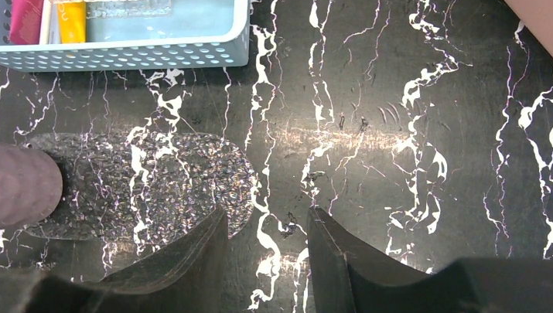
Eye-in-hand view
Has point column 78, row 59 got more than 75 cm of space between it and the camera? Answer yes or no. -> No
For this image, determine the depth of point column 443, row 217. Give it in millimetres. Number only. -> 318
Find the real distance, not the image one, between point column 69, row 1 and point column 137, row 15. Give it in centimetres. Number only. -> 6.6
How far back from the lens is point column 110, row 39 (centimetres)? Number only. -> 37.3
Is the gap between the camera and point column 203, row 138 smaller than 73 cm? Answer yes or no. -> Yes
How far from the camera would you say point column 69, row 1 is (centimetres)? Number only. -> 35.0
